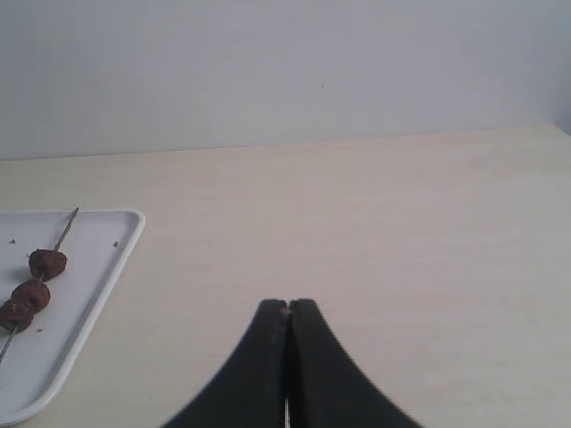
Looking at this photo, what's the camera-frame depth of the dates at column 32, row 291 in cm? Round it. Roughly 40 cm.
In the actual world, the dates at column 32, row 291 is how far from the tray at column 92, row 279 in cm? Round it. Roughly 5 cm.
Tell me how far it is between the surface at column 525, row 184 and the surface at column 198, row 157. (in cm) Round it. Roughly 41 cm.
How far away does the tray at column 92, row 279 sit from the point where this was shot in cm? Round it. Roughly 44 cm.
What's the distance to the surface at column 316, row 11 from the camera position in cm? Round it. Roughly 59 cm.
